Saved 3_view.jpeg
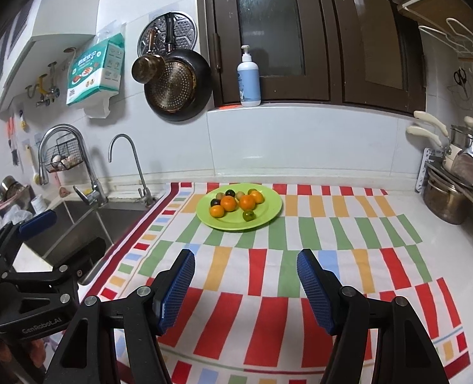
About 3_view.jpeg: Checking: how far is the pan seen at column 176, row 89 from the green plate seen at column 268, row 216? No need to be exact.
42 cm

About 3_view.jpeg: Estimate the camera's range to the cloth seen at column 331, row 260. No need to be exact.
32 cm

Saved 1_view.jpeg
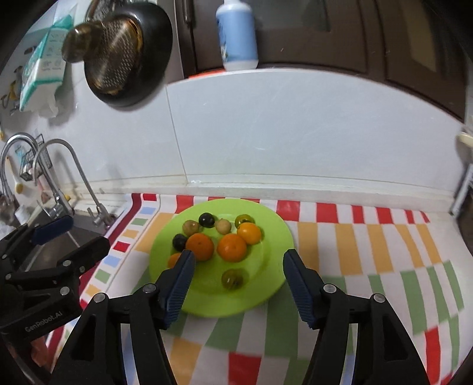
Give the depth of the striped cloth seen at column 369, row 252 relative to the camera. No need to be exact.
23 cm

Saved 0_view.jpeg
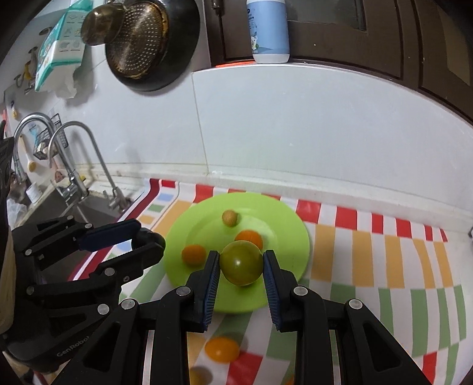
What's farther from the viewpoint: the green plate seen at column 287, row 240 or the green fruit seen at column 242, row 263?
The green plate

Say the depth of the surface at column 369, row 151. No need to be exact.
24 cm

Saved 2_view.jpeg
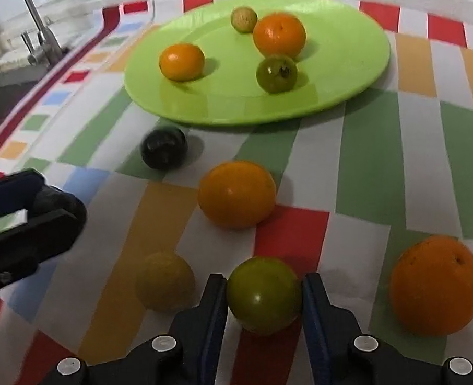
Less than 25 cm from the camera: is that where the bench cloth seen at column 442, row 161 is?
Yes

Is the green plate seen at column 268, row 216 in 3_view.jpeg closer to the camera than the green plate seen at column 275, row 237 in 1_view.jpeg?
No

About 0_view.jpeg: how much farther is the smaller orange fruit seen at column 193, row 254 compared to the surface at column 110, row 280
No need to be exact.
16 cm

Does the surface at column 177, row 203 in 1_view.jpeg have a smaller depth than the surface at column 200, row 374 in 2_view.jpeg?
No

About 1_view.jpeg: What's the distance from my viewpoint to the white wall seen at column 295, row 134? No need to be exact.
27 cm

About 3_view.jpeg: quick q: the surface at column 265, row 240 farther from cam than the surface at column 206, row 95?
No

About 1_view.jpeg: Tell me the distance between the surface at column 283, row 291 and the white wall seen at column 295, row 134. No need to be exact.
24 cm

